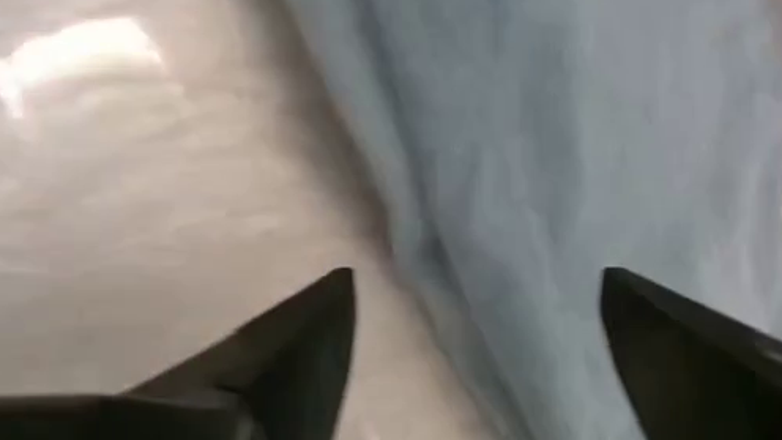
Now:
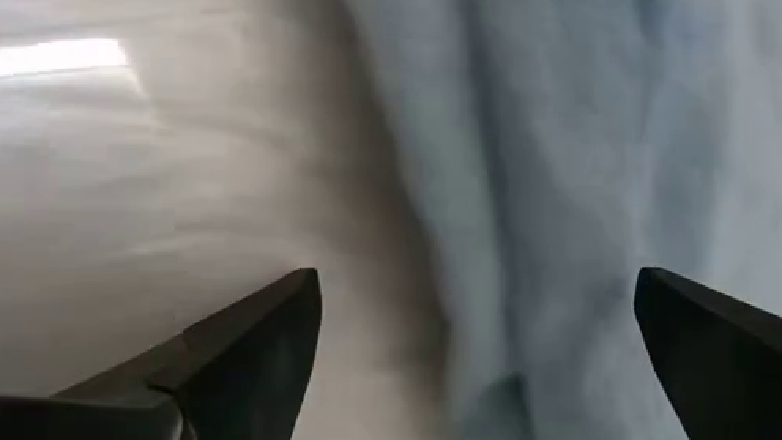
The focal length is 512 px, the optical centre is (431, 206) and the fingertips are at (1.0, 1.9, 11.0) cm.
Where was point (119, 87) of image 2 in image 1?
[145, 63]
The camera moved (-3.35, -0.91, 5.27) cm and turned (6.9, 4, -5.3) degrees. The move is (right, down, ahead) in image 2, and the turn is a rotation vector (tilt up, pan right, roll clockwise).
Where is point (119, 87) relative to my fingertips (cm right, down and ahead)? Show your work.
Same point in image 1: (145, 63)
Lens distortion: small
Corrected for the turn = (145, 63) rotated by (-6.9, -4, 5.3) degrees = (118, 96)
Disparity in y = 96 − 87 = 9 px, too small to triangulate
Estimated depth ≈ 9.6 cm
Right of the camera = (x − centre x) × depth ÷ focal length = (119 − 431) × 9.6 ÷ 512 = -5.8 cm
Down from the camera = (y − centre y) × depth ÷ focal length = (87 − 206) × 9.6 ÷ 512 = -2.2 cm
From the fingertips = (right, down, depth) − fingertips = (-5.8, -2.2, 9.6) − (1.0, 1.9, 11.0) = (-6.8, -4.1, -1.4) cm
Would closing now pinch that exact spot? no
